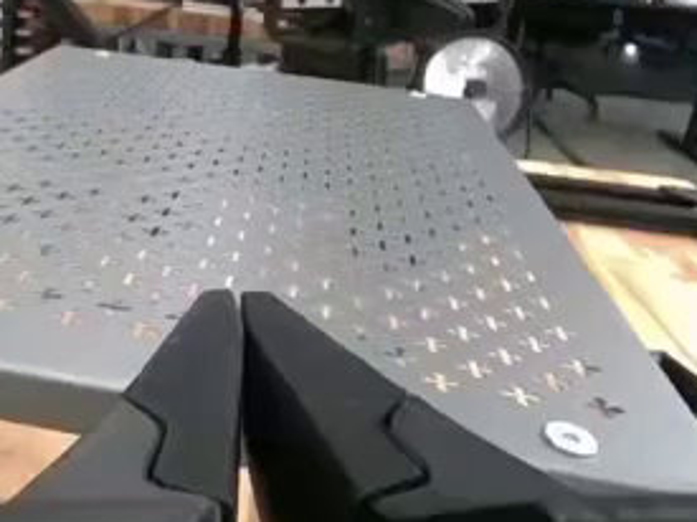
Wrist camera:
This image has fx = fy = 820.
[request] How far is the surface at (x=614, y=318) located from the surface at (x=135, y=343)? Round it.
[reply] 12 cm
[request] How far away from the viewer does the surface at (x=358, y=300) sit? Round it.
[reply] 21 cm
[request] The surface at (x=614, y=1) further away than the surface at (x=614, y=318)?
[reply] Yes
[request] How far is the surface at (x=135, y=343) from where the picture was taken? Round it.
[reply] 17 cm
